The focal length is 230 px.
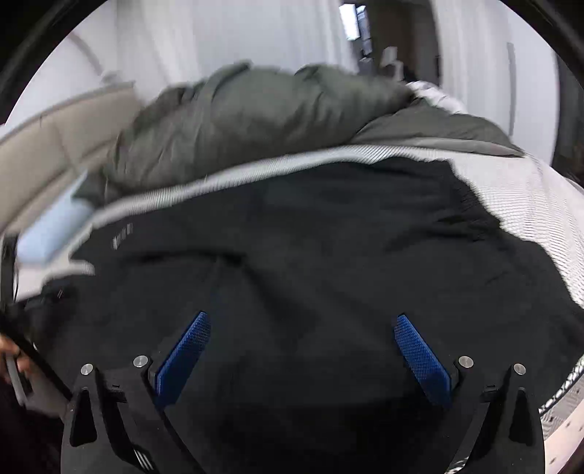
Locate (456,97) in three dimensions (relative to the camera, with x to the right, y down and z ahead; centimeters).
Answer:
(142.9, -140.2, 129.3)

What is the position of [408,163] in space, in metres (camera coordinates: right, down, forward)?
(0.191, -0.155, 0.339)

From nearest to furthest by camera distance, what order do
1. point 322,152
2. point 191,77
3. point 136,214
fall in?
point 136,214
point 322,152
point 191,77

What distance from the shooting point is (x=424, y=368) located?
70 millimetres

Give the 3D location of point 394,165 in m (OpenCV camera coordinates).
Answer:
(0.161, -0.147, 0.339)

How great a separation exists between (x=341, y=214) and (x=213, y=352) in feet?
0.68

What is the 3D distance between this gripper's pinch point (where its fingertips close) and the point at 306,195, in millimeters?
226

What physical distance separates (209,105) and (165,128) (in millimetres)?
219

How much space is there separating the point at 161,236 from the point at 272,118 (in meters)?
0.39

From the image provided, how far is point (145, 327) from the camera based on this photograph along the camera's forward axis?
17.8cm

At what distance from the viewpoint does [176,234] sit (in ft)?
0.96

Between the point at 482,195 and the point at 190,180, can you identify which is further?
the point at 190,180

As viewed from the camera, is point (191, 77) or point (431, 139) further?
point (191, 77)

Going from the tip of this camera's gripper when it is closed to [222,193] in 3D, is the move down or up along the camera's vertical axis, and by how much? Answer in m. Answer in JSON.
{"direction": "up", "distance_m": 0.144}

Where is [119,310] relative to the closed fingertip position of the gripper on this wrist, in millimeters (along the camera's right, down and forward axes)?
(-216, 34, 66)

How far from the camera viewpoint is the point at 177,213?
0.37m

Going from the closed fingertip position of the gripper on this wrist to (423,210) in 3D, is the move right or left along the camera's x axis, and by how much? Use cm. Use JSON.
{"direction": "right", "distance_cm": 14.9}

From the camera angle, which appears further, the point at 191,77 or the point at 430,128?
the point at 191,77

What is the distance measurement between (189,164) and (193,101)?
0.833 feet

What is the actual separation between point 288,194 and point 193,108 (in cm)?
50.1

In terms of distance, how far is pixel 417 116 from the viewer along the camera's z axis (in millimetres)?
524

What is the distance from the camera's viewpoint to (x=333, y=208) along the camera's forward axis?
0.929 ft

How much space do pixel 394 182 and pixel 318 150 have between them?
1.029ft

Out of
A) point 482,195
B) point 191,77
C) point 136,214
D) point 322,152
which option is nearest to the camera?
point 482,195

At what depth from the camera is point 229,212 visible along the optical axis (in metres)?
0.32

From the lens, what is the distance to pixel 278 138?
1.714 feet

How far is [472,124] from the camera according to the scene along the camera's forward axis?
1.482 ft
